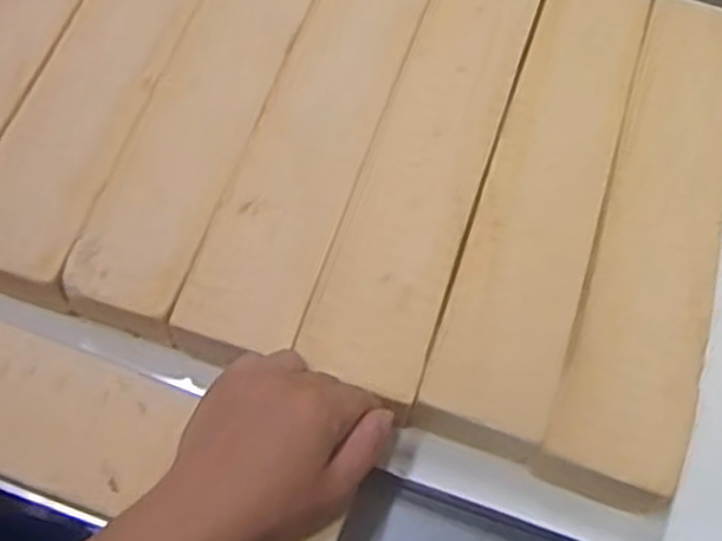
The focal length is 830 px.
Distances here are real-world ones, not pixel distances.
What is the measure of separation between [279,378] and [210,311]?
8.9cm

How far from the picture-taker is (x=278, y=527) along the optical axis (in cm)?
38.7

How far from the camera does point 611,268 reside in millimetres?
509

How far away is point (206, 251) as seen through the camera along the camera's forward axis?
0.491 meters

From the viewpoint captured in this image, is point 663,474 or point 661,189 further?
point 661,189

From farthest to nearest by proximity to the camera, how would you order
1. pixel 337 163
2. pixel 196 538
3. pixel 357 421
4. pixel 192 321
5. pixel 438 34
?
pixel 438 34 → pixel 337 163 → pixel 192 321 → pixel 357 421 → pixel 196 538

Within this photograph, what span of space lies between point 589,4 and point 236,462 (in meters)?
0.414

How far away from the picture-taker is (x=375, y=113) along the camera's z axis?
0.544 meters

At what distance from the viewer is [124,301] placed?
475 mm

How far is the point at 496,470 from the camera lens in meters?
0.504

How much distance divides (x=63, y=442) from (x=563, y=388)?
277 mm

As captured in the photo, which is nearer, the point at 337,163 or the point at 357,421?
the point at 357,421

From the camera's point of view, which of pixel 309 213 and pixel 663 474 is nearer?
pixel 663 474

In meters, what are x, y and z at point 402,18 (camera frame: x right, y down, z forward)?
(0.028, -0.174, 0.580)

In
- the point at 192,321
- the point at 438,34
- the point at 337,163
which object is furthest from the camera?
the point at 438,34

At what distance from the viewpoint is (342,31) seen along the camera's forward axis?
0.572 m

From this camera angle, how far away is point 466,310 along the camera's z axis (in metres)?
0.491

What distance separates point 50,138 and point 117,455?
20.8 cm

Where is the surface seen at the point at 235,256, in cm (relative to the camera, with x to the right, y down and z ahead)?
(-7.5, -0.8, 48.9)

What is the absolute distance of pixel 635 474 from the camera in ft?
1.458

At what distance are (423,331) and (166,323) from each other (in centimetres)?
14.9

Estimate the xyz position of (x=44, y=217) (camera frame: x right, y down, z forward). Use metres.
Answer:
(-0.189, -0.031, 0.490)
